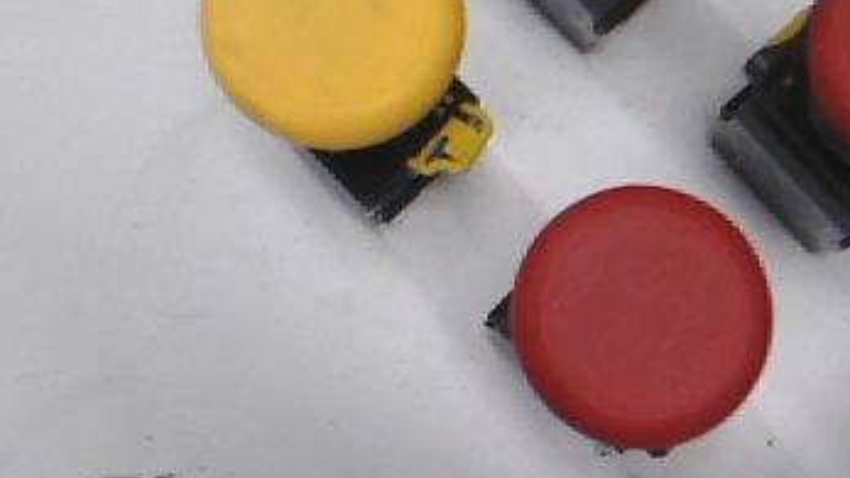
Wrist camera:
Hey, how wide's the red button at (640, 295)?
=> 38 millimetres
